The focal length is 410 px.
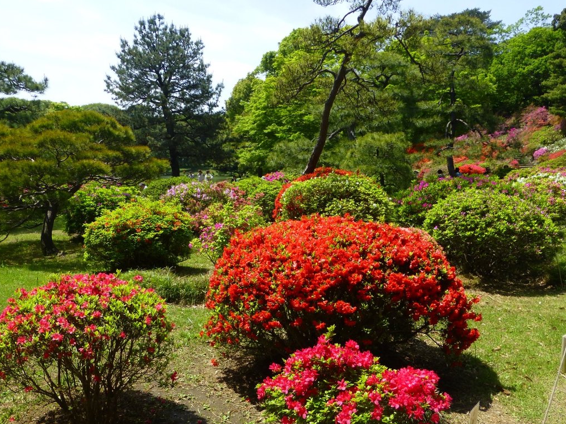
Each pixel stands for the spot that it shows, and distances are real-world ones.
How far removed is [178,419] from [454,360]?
8.96ft

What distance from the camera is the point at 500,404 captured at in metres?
3.73

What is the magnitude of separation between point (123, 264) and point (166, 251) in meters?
0.88

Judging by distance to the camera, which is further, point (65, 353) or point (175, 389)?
point (175, 389)

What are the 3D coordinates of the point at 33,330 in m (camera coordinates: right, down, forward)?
(-1.70, 0.80, 2.76)

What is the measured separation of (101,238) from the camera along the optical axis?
764 centimetres

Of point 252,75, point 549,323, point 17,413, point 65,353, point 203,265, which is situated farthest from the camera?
point 252,75

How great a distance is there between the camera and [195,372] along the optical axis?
4145 millimetres

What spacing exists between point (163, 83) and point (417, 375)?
2612 cm

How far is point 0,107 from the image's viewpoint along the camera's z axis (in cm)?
1707

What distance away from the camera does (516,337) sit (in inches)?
206

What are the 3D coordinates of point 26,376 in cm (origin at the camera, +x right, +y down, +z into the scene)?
(-182, 117, 288)

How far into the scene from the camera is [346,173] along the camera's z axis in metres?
10.4

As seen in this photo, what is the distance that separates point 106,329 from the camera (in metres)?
2.80

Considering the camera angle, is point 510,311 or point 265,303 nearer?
point 265,303

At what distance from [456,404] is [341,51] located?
33.7ft

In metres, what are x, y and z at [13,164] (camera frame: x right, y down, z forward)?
(-5.89, -1.03, 8.89)

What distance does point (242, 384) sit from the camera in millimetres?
3951

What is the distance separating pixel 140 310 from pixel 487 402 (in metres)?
3.15

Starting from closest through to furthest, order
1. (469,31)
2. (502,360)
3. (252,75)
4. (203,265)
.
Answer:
(502,360) < (203,265) < (469,31) < (252,75)

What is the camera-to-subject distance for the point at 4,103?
675 inches

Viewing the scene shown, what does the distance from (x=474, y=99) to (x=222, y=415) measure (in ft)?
99.9

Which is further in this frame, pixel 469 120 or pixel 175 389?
pixel 469 120
